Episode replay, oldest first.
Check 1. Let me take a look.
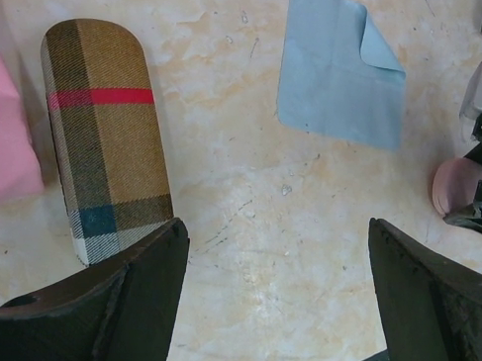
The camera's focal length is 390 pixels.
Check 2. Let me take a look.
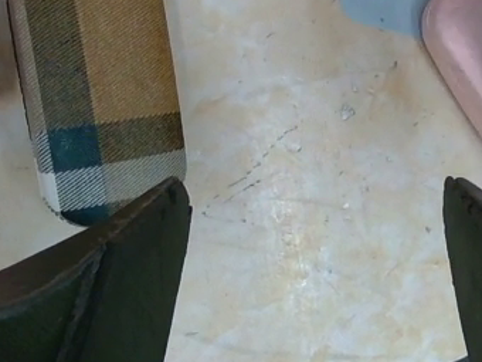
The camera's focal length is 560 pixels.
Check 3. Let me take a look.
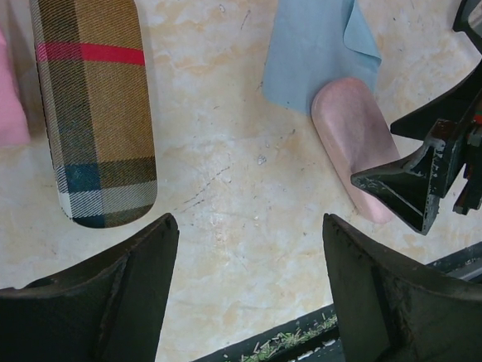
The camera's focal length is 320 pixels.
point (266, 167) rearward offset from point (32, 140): 8 cm
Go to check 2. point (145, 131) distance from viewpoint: 24 cm
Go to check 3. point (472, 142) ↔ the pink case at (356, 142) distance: 11 cm
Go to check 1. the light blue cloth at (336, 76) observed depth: 35 cm
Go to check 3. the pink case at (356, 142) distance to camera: 30 cm
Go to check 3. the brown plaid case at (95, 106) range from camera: 19 cm
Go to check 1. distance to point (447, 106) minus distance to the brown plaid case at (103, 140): 17 cm
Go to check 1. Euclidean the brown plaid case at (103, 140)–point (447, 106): 35 cm
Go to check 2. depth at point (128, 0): 23 cm
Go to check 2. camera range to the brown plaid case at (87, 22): 22 cm
